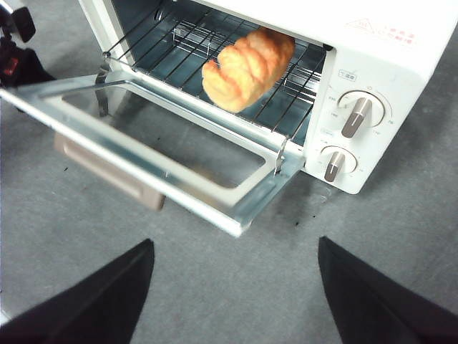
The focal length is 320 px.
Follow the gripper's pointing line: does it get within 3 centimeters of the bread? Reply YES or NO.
NO

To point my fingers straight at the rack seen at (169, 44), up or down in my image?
Up

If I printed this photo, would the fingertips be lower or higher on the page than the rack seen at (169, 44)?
Lower

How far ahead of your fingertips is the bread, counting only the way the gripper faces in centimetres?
23.1 centimeters

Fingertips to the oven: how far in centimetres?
37.9 centimeters

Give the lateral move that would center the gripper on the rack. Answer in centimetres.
9.8 centimeters left

